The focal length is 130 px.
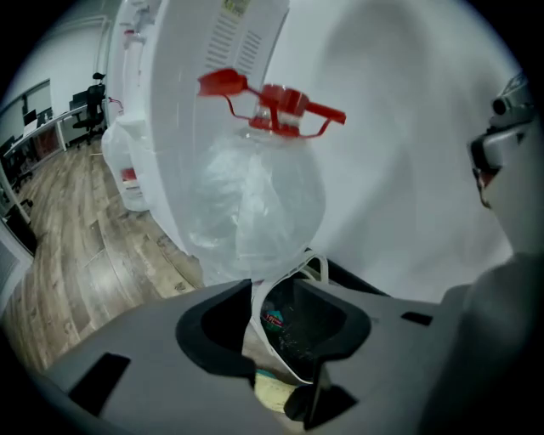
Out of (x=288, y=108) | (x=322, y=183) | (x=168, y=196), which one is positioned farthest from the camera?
(x=322, y=183)

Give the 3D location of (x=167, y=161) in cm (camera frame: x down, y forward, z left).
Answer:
(-10.2, 19.1, 19.1)

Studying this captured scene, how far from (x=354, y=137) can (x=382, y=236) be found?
295 mm

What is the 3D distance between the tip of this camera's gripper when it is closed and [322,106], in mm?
268

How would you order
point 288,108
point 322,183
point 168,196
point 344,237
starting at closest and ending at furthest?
point 288,108, point 168,196, point 322,183, point 344,237

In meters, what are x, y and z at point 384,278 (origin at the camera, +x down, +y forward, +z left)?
(0.236, 0.365, -0.432)

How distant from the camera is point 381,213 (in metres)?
0.29

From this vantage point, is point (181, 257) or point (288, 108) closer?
point (288, 108)

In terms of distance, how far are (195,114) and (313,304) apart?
32.1 centimetres

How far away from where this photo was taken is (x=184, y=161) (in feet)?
0.73

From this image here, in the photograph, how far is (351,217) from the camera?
348 millimetres

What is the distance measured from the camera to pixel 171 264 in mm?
382

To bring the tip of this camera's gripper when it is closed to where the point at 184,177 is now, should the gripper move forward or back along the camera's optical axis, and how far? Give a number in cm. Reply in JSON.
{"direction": "forward", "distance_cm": 13.1}

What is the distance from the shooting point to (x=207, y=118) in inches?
8.30

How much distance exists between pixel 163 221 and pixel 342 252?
2.037 feet

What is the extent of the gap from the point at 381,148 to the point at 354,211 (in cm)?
18.4

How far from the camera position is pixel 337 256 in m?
0.44

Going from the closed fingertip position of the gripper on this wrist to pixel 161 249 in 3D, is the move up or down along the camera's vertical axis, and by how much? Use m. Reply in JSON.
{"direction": "down", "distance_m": 0.077}

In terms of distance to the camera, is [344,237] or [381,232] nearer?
[381,232]

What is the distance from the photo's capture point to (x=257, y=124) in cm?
13.7

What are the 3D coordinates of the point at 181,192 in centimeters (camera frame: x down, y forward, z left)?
(-5.4, 25.2, 20.0)

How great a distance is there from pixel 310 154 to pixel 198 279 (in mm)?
517

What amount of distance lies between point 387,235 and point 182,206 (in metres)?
0.57

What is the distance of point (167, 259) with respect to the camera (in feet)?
1.28

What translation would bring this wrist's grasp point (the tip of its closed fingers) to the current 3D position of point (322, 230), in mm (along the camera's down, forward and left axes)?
(-4, 315, -171)

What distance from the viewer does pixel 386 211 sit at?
0.28 m
